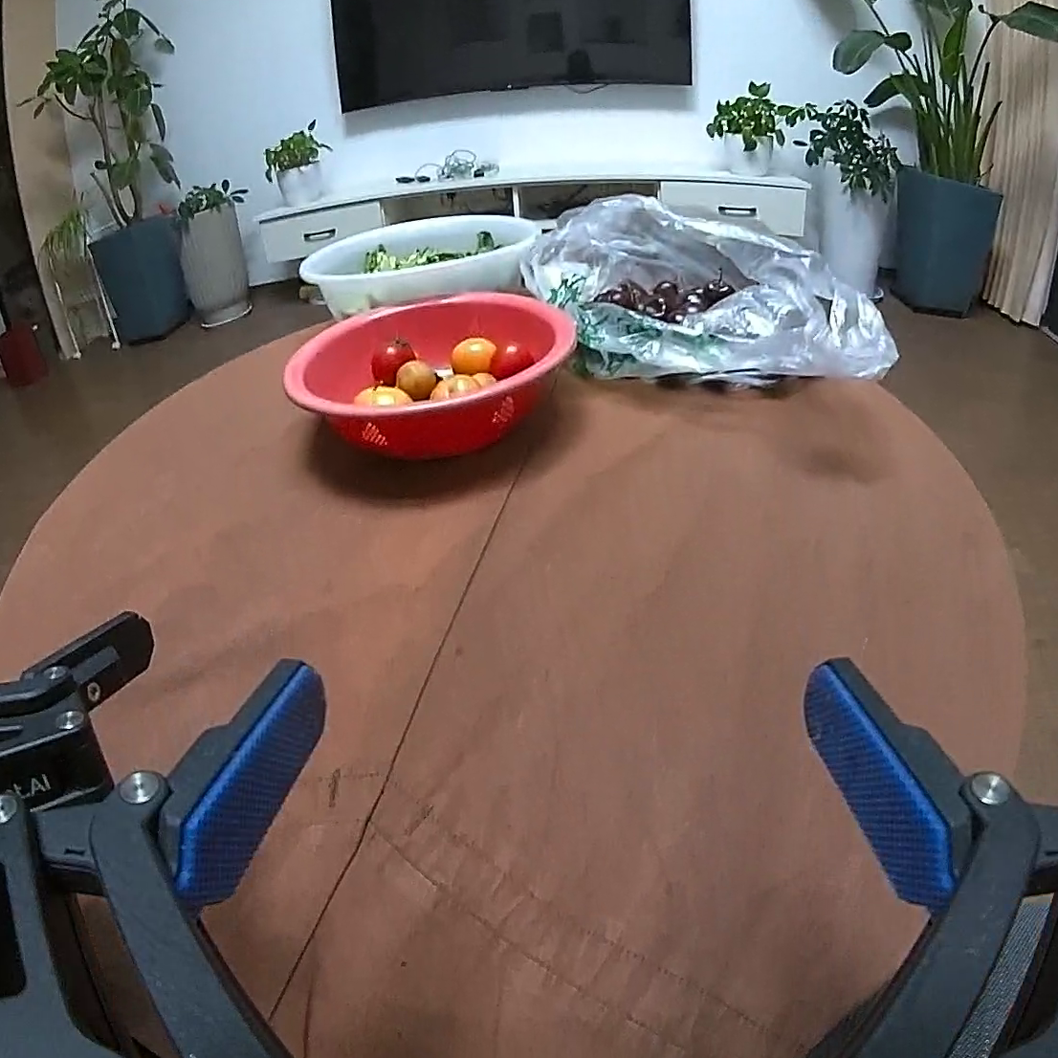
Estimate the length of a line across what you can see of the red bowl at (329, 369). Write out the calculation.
True size: about 16.3 cm
Edges: (295, 403), (569, 355)
Size in the image = sqrt((569 - 295)^2 + (403 - 355)^2) = 278 px
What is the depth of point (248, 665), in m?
0.23
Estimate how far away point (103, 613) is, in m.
0.26
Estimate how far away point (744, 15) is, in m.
1.57
